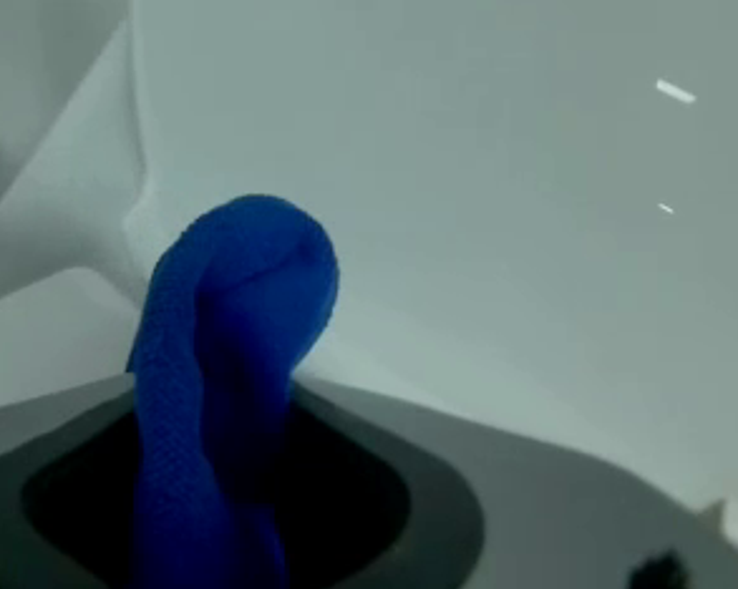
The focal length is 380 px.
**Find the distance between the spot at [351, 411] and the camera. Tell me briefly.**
Seen from the camera, the spot at [351, 411] lies at a depth of 9.0 cm.

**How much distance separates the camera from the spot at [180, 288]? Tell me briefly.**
The spot at [180, 288] sits 7.0 cm from the camera.

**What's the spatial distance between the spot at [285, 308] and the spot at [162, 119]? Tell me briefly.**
The Euclidean distance from the spot at [285, 308] to the spot at [162, 119] measures 9.8 cm.

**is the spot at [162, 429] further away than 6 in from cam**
no

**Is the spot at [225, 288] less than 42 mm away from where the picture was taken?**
no

